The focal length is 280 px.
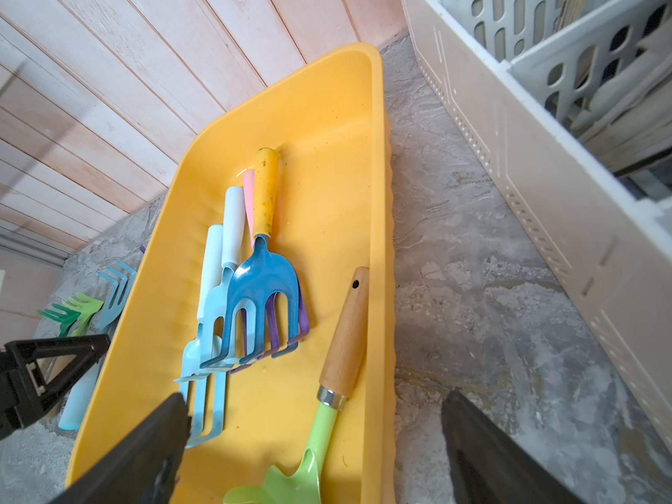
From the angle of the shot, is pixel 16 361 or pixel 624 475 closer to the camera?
pixel 624 475

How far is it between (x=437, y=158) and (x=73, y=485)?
0.846 feet

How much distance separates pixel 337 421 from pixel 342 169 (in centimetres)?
20.5

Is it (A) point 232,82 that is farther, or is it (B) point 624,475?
(A) point 232,82

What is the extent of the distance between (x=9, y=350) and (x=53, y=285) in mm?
586

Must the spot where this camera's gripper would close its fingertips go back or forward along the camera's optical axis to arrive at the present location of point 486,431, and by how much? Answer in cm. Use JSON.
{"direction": "back", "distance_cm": 1.9}

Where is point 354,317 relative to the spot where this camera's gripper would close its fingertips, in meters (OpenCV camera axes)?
(0.017, -0.009, 0.096)

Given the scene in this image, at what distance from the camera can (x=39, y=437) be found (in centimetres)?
37.4

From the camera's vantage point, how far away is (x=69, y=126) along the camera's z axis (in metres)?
0.44

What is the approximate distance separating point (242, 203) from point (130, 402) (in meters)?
0.21

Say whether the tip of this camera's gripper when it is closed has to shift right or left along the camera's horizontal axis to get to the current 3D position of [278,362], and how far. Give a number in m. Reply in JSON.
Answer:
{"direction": "left", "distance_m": 0.043}

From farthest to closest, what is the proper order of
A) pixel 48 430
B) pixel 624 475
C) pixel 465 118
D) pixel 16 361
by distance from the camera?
pixel 48 430 → pixel 16 361 → pixel 465 118 → pixel 624 475

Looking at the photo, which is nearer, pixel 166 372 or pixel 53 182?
pixel 166 372

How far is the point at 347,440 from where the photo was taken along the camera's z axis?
0.602ft

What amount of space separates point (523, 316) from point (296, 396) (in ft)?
0.52

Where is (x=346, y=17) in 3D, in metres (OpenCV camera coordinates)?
(0.011, -0.268, 0.343)

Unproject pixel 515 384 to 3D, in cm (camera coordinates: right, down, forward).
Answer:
(9.6, 6.7, 15.9)

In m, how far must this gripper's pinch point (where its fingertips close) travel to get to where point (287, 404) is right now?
0.13

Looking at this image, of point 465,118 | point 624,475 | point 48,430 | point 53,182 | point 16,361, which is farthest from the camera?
point 53,182

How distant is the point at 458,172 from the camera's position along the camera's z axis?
224 millimetres

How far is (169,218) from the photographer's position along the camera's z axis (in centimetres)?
29.9

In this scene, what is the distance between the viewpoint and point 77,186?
544 millimetres

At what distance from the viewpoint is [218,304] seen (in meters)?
0.27

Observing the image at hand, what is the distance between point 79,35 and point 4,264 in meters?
0.56

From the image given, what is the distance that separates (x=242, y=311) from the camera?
249 mm

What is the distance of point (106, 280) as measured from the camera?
18.26 inches

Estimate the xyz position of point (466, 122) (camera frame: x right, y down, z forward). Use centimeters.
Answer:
(9.4, -8.8, 21.1)
